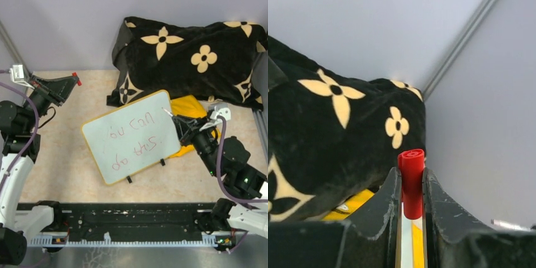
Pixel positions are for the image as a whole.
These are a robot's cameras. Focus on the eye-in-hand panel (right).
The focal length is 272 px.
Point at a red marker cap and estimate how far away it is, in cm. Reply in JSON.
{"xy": [413, 177], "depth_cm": 13.7}
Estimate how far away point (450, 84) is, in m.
0.983
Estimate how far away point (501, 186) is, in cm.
89.1
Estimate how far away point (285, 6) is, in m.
0.504
